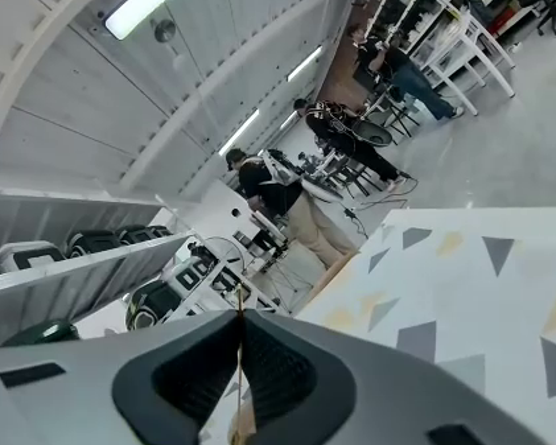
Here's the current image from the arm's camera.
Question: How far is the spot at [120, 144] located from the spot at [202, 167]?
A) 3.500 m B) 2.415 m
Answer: B

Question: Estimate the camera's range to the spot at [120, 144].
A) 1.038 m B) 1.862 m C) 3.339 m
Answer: B

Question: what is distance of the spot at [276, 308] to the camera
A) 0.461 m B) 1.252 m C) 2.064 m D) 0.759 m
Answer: C

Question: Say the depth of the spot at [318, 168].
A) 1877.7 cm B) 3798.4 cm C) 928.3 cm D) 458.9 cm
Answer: D

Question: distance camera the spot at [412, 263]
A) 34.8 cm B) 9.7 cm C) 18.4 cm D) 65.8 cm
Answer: A

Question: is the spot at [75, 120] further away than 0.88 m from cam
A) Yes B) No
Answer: A

